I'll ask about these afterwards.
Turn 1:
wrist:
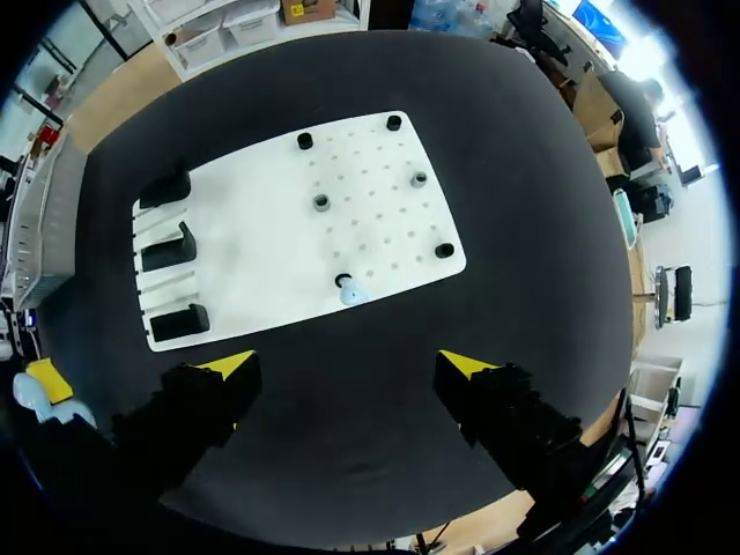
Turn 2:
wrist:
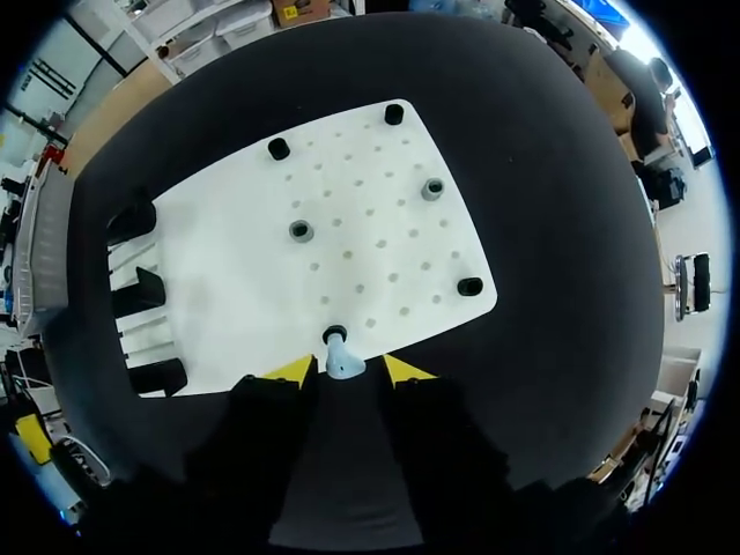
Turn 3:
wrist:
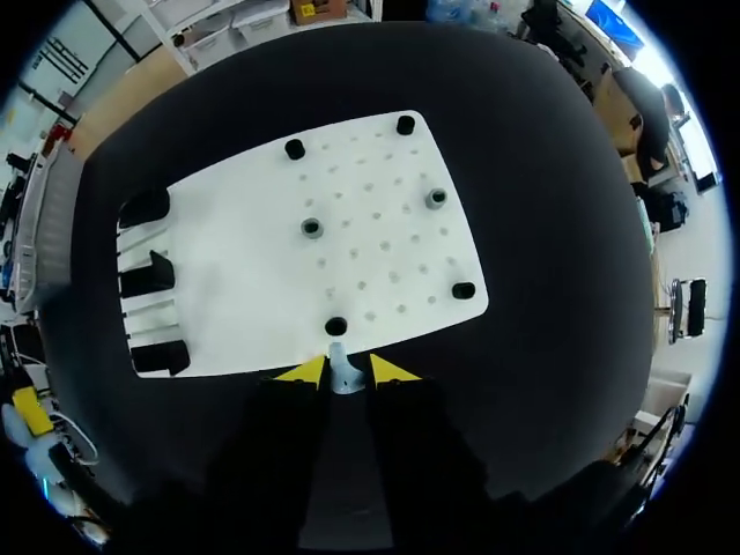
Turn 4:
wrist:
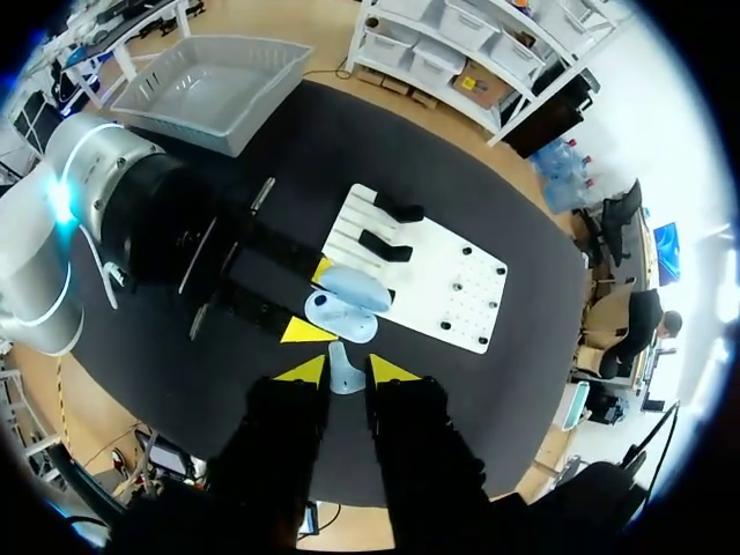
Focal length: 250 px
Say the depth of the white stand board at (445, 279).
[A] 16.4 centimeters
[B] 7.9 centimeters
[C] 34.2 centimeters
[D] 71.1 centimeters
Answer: [C] 34.2 centimeters
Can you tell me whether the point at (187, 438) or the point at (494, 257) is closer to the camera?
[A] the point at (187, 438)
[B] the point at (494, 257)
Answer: [A] the point at (187, 438)
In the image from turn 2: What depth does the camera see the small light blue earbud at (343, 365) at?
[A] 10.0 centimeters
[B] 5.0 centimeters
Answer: [A] 10.0 centimeters
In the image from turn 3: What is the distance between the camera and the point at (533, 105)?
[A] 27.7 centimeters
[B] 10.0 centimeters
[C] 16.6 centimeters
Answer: [C] 16.6 centimeters
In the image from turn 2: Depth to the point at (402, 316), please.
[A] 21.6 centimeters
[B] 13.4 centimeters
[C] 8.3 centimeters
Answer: [B] 13.4 centimeters
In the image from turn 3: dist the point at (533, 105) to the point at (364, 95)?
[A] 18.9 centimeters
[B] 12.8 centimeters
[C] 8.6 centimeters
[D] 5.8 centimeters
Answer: [A] 18.9 centimeters
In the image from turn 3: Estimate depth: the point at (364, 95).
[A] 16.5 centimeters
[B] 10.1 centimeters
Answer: [A] 16.5 centimeters
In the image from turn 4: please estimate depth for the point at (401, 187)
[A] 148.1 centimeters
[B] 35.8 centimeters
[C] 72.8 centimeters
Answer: [B] 35.8 centimeters
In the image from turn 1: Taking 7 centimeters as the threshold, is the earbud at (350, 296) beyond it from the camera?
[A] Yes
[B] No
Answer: [A] Yes
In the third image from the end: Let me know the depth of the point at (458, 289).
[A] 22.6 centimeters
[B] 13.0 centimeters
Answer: [B] 13.0 centimeters
